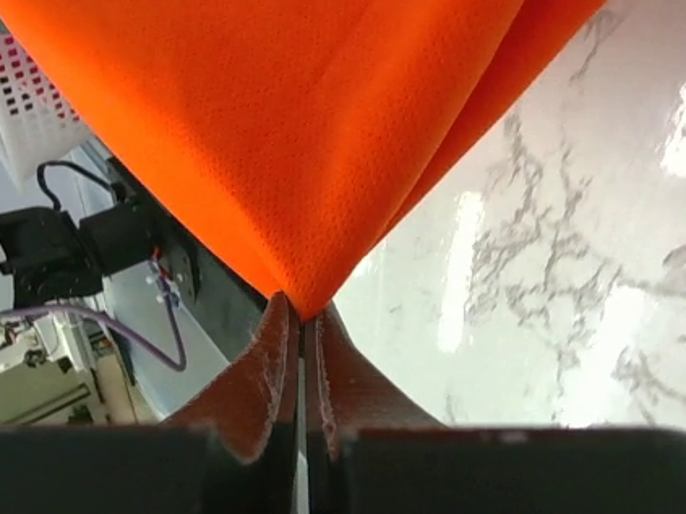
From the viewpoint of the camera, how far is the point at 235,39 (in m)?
0.147

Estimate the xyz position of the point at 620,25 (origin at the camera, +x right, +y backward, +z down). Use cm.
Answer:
(7.7, -17.4, -6.4)

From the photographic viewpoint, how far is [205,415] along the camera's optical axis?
0.079 meters

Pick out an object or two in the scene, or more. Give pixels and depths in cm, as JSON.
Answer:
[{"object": "cloth", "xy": [284, 38], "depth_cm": 14.2}]

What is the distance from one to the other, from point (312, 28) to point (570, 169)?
4.22 inches

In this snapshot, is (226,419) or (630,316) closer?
(226,419)

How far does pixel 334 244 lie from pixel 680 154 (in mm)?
112

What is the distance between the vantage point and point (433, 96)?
4.85 inches

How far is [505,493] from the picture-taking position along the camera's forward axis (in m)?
0.033

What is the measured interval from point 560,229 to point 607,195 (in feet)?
0.080

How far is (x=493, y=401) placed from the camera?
0.962 ft

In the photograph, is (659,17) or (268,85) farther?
(659,17)

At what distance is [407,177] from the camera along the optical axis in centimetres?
12.5

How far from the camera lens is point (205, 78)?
0.477 ft

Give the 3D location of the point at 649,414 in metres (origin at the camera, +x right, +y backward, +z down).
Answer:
(0.104, -0.223, 0.053)

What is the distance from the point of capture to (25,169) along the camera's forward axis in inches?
23.07

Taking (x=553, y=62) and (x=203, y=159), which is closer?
(x=203, y=159)

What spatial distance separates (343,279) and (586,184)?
11.5cm
